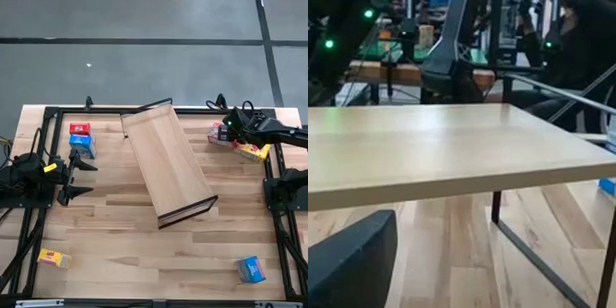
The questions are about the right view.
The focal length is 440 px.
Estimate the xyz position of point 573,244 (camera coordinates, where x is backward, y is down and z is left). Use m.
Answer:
(-0.492, 0.104, -0.129)

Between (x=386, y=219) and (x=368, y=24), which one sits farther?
(x=368, y=24)

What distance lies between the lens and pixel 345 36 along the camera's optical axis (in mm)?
543

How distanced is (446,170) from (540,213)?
0.315 meters

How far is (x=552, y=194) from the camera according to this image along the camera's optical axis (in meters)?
0.625

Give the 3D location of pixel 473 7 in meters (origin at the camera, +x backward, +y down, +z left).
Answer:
(-0.701, -0.237, -0.019)

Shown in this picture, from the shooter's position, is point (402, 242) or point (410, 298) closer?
point (410, 298)

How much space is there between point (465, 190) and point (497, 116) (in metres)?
0.179

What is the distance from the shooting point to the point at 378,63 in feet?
6.109

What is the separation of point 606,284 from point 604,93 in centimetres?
48.0

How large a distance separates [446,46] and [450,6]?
66 mm

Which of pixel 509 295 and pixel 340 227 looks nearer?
pixel 509 295

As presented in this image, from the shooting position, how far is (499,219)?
1.779 feet

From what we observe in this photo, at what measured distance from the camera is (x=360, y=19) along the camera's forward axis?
1.785 feet

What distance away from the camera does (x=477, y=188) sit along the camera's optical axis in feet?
0.900

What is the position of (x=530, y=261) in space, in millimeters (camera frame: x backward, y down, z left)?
(-458, 115, -74)

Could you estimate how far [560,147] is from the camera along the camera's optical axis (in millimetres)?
343

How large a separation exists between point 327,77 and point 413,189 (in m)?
0.343

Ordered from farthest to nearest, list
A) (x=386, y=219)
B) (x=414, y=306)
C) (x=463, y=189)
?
(x=414, y=306)
(x=463, y=189)
(x=386, y=219)

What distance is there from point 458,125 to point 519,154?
3.44 inches

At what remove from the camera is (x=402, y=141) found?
0.333 meters

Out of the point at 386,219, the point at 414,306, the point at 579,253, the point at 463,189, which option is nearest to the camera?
the point at 386,219

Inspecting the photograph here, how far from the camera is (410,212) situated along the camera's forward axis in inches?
21.65
